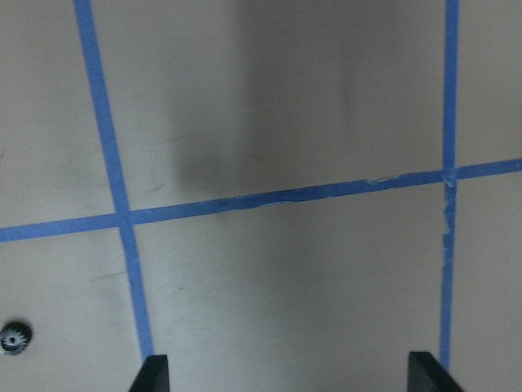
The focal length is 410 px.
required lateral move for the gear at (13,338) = left
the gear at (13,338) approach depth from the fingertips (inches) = 5.4
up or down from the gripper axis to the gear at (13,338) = down
